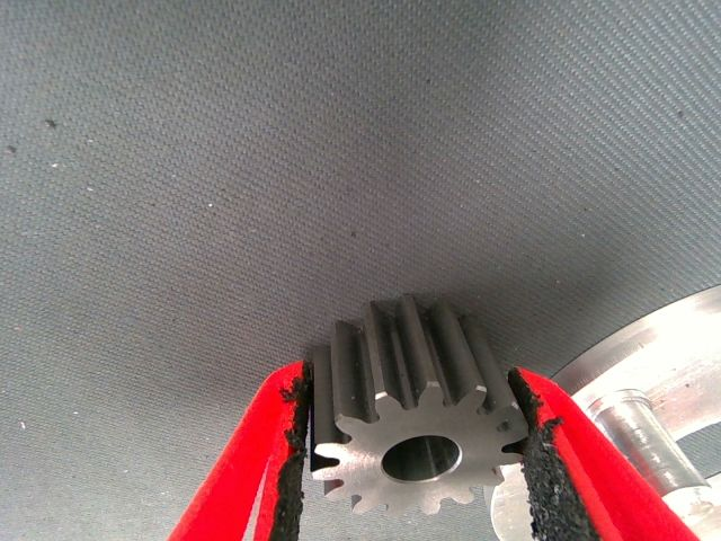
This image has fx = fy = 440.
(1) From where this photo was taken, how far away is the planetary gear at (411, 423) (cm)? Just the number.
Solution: 7.7
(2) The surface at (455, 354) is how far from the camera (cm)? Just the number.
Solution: 8.1
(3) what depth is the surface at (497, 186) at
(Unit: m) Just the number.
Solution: 0.081
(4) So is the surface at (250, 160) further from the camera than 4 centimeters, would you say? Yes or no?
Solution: Yes
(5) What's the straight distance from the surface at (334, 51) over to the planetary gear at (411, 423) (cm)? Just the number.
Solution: 6.2
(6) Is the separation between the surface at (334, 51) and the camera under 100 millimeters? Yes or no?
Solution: Yes
